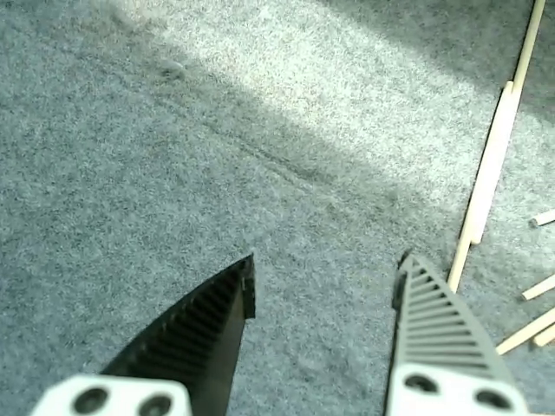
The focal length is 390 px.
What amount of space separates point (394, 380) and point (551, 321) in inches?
7.38

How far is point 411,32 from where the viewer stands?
0.241 m

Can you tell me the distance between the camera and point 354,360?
0.212 metres

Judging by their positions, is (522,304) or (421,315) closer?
(421,315)

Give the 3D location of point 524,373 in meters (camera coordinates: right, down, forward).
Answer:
(0.134, 0.090, 0.212)

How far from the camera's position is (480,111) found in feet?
0.769

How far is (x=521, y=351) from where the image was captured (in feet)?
0.701

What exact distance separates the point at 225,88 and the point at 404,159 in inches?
4.49

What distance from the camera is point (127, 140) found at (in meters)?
0.229

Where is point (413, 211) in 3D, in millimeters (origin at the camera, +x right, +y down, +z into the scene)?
(78, 3, 225)

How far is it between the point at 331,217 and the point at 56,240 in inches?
6.10

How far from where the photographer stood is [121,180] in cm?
22.6

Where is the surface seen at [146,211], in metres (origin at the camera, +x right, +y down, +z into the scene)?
(-0.075, 0.003, 0.223)

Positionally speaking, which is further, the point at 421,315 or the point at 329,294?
the point at 329,294

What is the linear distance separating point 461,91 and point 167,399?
23.4 cm

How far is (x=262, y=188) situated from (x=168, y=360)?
14.7cm

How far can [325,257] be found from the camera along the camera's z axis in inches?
8.66

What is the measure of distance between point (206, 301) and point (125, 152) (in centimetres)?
14.9

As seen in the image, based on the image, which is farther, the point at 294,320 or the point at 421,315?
the point at 294,320

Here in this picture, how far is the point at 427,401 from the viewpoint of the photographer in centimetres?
7.0

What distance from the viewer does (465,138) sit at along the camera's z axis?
0.232m
